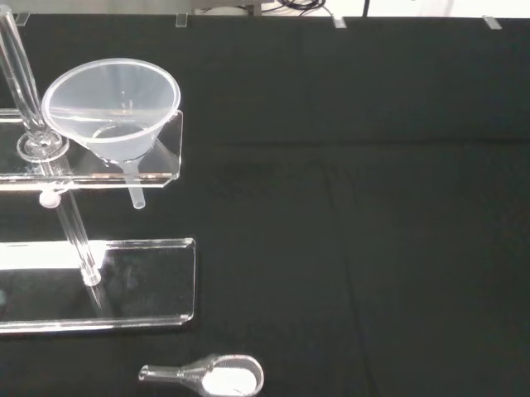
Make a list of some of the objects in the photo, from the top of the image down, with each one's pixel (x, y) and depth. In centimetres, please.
clear glass tube: [14, 62], 31.8 cm
clear plastic funnel: [117, 109], 37.9 cm
clear glass tube: [68, 212], 41.9 cm
clear acrylic stand: [79, 283], 50.0 cm

